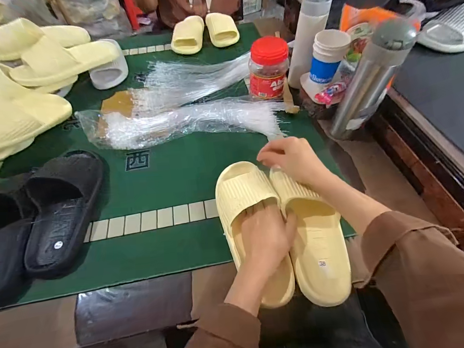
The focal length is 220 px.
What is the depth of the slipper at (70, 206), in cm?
42.2
